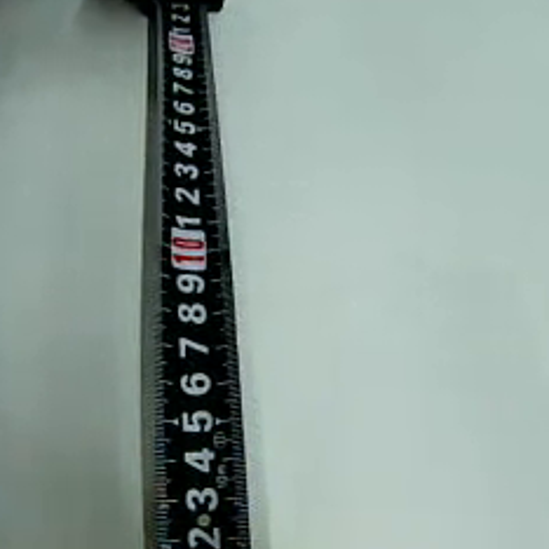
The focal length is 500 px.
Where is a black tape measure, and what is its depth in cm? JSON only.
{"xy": [200, 507], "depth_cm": 11.5}
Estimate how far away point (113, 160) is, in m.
0.163
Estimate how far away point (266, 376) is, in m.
0.142
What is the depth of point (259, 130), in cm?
16.7
